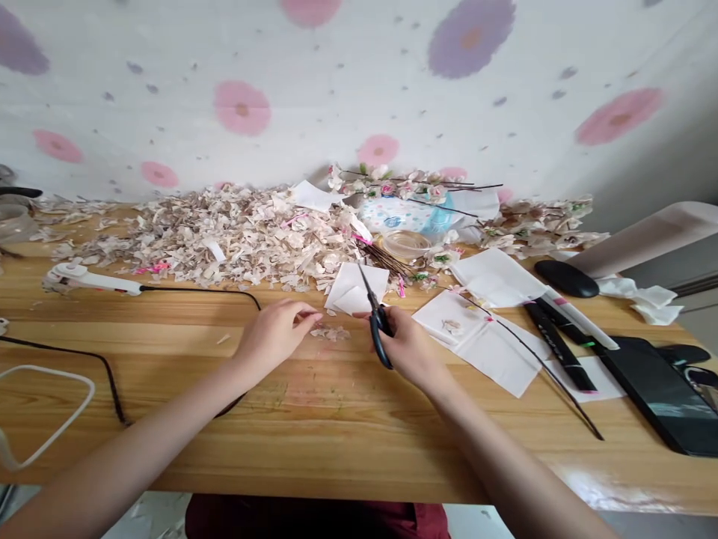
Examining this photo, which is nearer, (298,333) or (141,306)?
(298,333)

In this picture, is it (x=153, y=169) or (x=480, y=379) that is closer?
(x=480, y=379)

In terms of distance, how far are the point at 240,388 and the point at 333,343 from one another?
0.140 m

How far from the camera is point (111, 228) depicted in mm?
413

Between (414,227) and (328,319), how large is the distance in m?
0.302

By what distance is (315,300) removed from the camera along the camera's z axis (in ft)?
1.235

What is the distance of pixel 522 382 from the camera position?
35.3 cm

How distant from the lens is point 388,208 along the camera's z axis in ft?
1.491

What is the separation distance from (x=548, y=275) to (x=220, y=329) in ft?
1.854

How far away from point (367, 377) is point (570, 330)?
32.1 centimetres

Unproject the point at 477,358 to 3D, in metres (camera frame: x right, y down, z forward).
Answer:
(0.153, 0.158, 0.361)

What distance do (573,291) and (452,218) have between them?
25.0 cm

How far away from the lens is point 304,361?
0.313 m

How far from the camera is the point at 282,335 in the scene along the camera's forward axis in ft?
0.828

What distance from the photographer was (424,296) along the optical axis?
0.421m

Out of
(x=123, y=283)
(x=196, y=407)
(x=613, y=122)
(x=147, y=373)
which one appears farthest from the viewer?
(x=613, y=122)

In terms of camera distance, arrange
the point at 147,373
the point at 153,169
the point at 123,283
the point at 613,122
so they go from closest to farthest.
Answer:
the point at 147,373 → the point at 123,283 → the point at 153,169 → the point at 613,122

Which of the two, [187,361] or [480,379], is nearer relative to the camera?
[187,361]

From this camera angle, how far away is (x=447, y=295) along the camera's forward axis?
426mm

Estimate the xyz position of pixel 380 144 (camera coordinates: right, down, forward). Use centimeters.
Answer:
(3.3, -30.4, 44.2)

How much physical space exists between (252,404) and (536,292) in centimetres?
44.9

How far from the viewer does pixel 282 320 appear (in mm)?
256

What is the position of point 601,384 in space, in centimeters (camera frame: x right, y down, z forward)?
(30.5, 19.7, 38.3)
